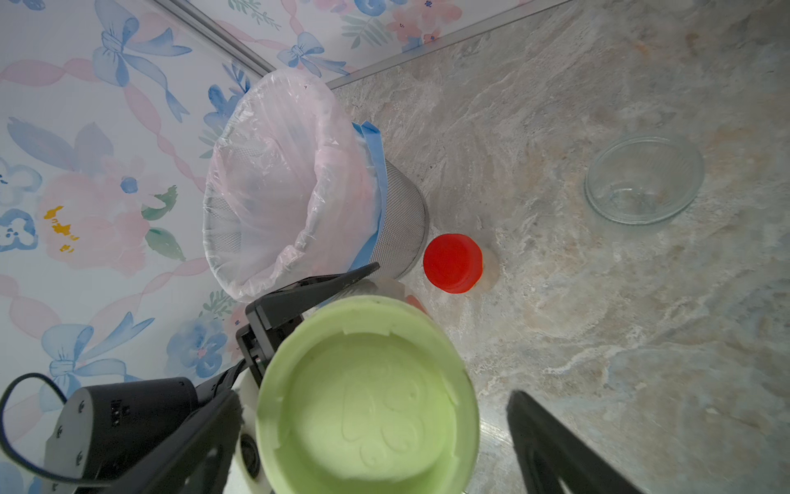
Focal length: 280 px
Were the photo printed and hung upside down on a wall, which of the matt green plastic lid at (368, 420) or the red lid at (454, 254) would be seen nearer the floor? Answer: the red lid
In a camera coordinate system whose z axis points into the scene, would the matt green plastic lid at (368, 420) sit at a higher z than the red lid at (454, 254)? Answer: no
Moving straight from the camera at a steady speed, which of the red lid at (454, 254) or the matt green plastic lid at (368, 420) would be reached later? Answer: the red lid
